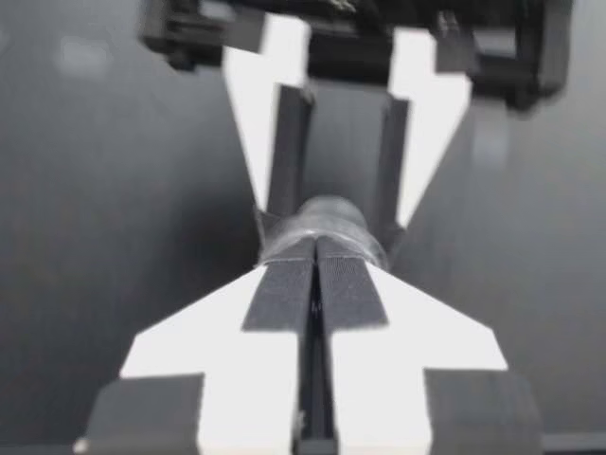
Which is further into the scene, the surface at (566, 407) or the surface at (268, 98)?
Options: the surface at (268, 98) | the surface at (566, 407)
the surface at (566, 407)
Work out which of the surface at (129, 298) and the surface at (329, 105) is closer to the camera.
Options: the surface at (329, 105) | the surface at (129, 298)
the surface at (129, 298)
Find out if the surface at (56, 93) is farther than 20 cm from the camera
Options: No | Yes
Yes
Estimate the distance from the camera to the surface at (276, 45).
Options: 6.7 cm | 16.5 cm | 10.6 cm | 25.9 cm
16.5 cm
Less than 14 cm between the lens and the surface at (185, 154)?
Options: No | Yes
No
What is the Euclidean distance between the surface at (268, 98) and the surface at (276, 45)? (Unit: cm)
1.5 cm
